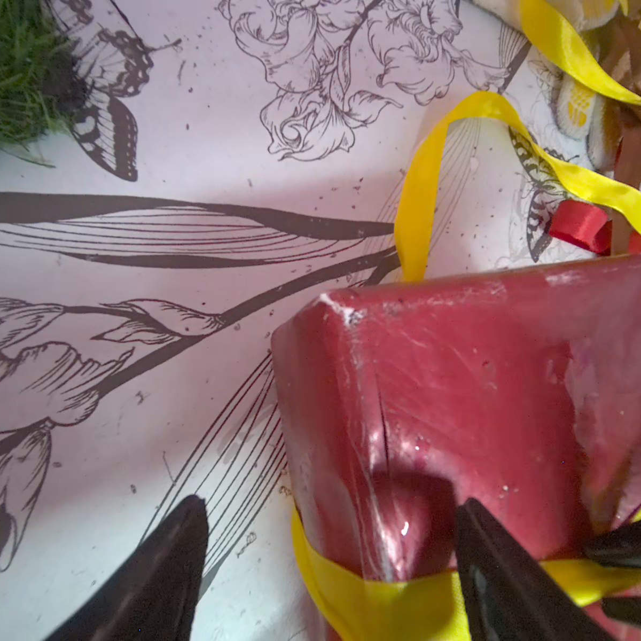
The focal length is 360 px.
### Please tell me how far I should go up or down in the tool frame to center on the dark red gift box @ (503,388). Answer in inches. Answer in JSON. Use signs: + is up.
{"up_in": 1.0}

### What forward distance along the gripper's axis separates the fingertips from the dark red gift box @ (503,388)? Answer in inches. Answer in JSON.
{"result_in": 0.8}

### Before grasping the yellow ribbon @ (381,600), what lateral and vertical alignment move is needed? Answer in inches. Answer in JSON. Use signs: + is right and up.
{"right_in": 0.4, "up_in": -0.2}

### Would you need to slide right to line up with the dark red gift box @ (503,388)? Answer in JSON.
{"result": true}

